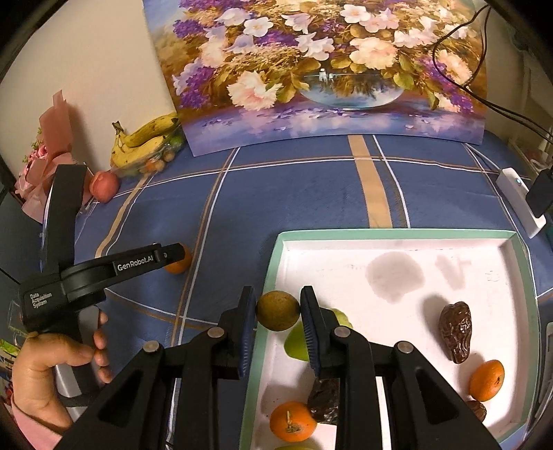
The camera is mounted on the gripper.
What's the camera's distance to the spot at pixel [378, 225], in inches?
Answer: 8.0 in
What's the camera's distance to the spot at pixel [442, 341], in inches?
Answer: 5.0 in
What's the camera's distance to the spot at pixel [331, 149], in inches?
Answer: 11.5 in
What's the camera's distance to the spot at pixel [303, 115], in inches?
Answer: 11.8 in
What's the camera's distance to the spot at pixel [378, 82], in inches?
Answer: 9.2 in
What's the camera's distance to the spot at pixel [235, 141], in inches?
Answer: 13.7 in
